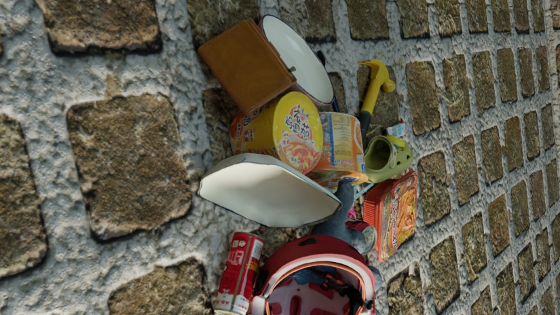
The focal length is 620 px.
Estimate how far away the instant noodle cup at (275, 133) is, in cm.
104.8
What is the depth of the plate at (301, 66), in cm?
110.8
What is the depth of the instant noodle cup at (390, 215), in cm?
138.7
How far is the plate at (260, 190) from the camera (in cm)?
100.9
